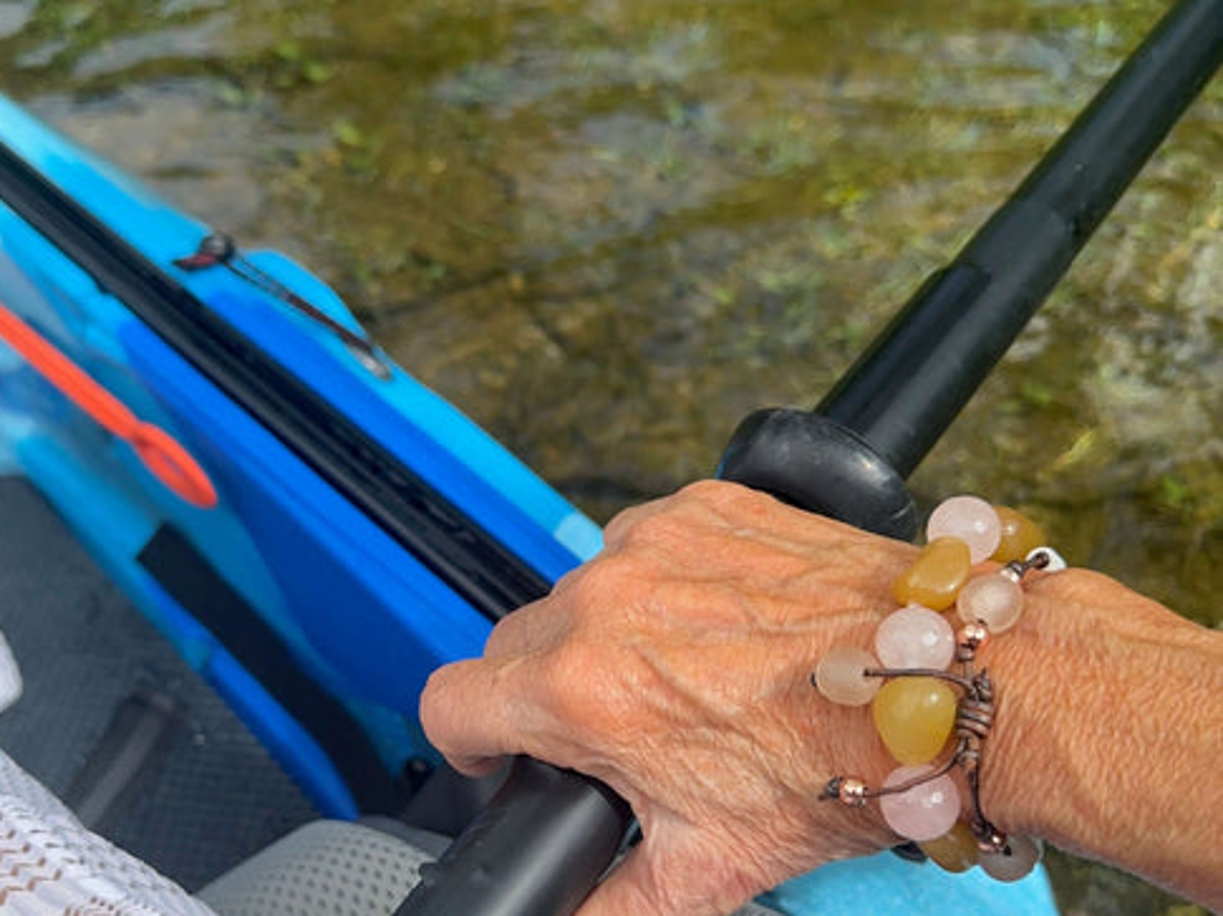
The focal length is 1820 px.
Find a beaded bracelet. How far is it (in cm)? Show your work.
Location: (944, 685)
Edges: (924, 851), (964, 498)
Span in pixels = √((964 - 924)² + (851 - 498)²) = 355 px
Physical span ≈ 7.0 cm
Distance from the camera = focal length · physical span / span in pixels = 1820 · 7.0 / 355 = 35.9 cm
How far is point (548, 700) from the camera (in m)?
0.380
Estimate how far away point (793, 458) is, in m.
0.393
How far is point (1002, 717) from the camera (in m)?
0.354
